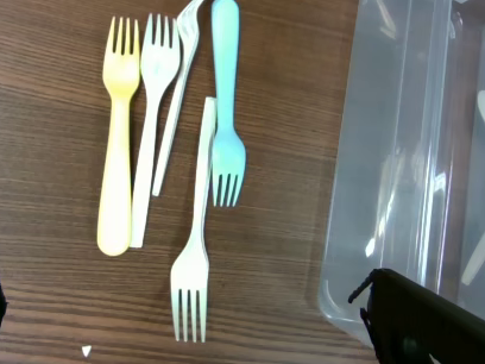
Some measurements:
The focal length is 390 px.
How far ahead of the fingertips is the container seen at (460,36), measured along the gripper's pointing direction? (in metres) 0.298 metres
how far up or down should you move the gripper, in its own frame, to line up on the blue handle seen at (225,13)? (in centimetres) up by 3.7 centimetres
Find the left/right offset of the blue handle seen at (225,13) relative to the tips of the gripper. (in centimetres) right by 2.9 centimetres
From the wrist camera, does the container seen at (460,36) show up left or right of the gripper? right
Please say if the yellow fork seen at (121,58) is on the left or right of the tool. left
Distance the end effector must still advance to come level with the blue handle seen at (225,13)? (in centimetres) 23.7 centimetres
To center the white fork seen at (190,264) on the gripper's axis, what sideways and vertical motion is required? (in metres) right by 0.003 metres, then down by 0.113 metres
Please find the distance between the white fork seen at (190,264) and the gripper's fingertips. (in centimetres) 17.4 centimetres
